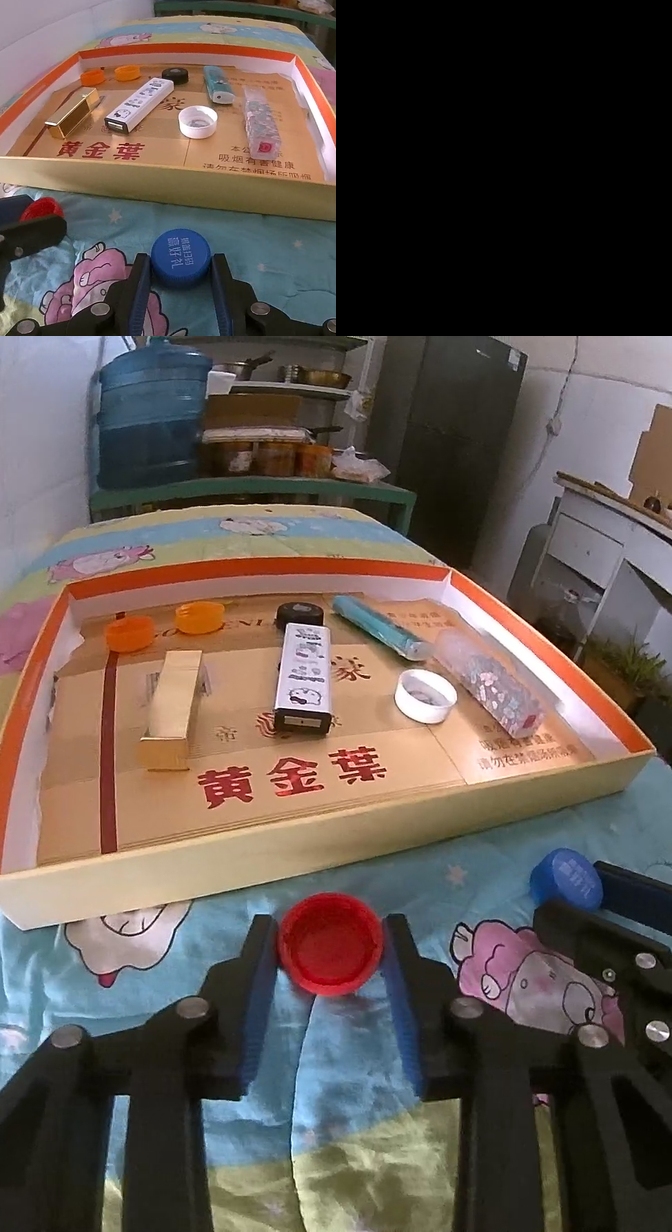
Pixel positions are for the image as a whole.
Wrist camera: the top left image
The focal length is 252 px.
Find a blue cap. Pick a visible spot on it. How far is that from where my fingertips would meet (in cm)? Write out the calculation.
Where the fingertips would meet: at (185, 265), depth ≈ 12.9 cm
Blue cap: at (181, 257), depth ≈ 11.7 cm
Forward = object depth − fingertip depth = 11.7 − 12.9 = -1.2 cm
Right of the fingertips ≈ -0.2 cm
Down from the fingertips ≈ -0.7 cm
Total distance = √(forward² + right² + down²) = √((-1.2)² + (-0.2)² + (-0.7)²) = 1.4 cm
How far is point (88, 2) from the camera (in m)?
0.434
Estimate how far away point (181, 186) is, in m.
0.141
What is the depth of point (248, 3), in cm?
76.2
